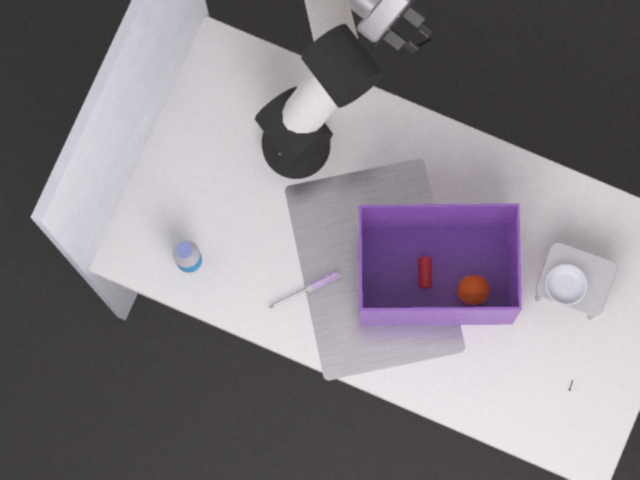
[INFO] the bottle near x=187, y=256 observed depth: 3.92 metres
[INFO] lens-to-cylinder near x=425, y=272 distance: 4.01 metres
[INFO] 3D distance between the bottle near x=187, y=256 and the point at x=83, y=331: 0.89 metres
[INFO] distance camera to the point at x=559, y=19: 4.84 metres
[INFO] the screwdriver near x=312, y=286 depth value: 4.02 metres
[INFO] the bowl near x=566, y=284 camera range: 3.93 metres
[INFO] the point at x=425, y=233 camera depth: 4.05 metres
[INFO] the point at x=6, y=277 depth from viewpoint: 4.76 metres
